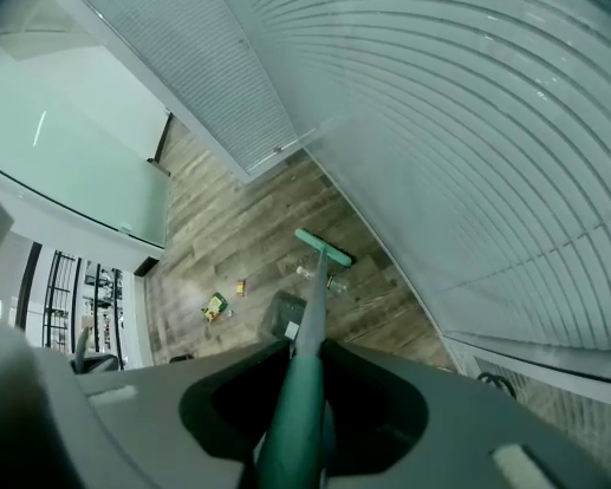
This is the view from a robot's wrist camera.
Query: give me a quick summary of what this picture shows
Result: A gripper holds a long-handled sweeping tool over a wood-look floor with some litter on it, next to white ribbed panels and glass partitions.
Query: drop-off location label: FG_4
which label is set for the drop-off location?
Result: The drop-off location label is FG_4.
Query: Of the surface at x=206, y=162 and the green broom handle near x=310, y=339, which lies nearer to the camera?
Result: It looks like the green broom handle near x=310, y=339 is nearer.
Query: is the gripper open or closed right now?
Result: It's closed around a pole.
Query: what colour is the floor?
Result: Brownish grey
